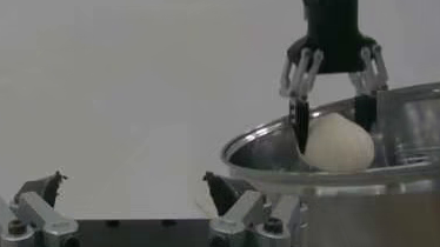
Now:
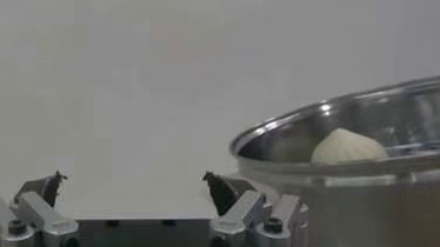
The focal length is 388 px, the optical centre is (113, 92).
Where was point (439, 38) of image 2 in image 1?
[427, 45]
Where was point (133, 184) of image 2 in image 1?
[124, 189]
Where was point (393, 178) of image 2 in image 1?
[383, 188]
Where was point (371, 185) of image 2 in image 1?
[361, 194]
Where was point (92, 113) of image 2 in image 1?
[83, 118]
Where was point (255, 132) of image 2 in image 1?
[246, 138]
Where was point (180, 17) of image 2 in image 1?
[173, 22]
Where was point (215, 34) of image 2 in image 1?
[208, 40]
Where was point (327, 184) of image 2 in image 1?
[318, 193]
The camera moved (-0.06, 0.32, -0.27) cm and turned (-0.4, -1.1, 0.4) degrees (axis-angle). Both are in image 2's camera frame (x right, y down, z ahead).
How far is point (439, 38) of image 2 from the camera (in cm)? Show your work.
Match in image 1: (427, 45)
Lens distortion: small
Without the rotation = (427, 45) rotated by (0.4, 1.1, -0.4) degrees = (439, 39)
Disparity in y = 39 - 38 = 1 px, too small to triangulate
Estimated depth: about 67.7 cm
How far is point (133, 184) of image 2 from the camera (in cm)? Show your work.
Match in image 1: (124, 189)
Lens distortion: small
Without the rotation = (124, 189) rotated by (0.4, 1.1, -0.4) degrees = (132, 186)
Disparity in y = 186 - 184 = 2 px, too small to triangulate
Estimated depth: about 67.4 cm
